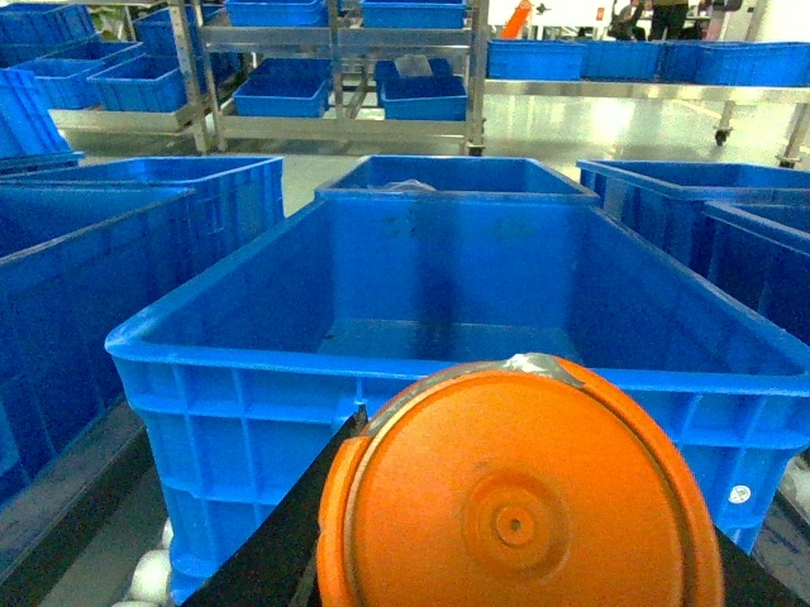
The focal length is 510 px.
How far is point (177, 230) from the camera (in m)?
0.606
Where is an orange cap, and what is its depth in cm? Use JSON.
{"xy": [513, 483], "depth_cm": 6.1}
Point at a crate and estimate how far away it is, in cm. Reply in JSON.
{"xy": [660, 199], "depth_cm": 67.5}
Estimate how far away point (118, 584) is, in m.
0.316
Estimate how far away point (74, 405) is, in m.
0.412
